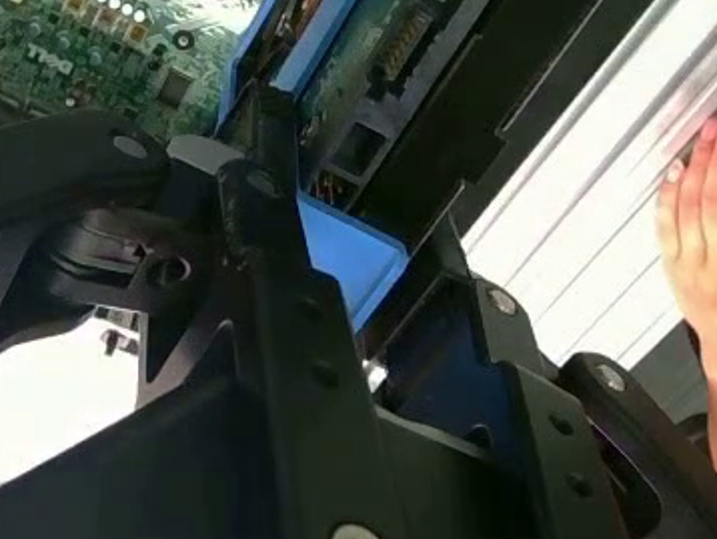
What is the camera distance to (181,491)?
0.232ft

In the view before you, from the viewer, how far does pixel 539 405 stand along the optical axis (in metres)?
0.10

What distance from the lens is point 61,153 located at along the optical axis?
3.76 inches

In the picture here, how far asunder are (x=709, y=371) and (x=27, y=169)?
0.58 m

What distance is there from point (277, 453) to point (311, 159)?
7.3cm

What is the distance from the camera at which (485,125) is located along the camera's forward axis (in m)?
0.13

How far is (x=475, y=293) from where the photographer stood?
12.4 cm

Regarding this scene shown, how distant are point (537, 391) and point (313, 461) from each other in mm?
39

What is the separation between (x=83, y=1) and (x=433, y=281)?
344 millimetres

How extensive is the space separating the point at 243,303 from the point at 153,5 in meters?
0.37

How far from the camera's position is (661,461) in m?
0.11

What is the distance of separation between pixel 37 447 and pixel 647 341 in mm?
480

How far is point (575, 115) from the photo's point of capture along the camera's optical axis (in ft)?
1.65

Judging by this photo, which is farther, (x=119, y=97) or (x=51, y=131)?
(x=119, y=97)

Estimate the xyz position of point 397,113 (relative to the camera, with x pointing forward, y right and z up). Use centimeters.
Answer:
(12.5, 0.6, 2.5)

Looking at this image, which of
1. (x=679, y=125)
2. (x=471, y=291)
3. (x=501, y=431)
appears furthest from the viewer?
(x=679, y=125)

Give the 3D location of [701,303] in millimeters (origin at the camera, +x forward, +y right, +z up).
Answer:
(545, 224, -21)

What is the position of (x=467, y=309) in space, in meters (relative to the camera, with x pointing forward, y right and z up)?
(0.122, 0.016, -0.006)

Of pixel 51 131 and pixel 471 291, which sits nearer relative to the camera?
pixel 51 131

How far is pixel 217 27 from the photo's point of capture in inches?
16.79

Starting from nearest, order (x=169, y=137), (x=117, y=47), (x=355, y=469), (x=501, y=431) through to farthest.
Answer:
(x=355, y=469) < (x=501, y=431) < (x=117, y=47) < (x=169, y=137)

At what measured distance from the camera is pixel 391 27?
0.12 meters

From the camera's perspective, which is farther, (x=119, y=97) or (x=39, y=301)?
(x=119, y=97)
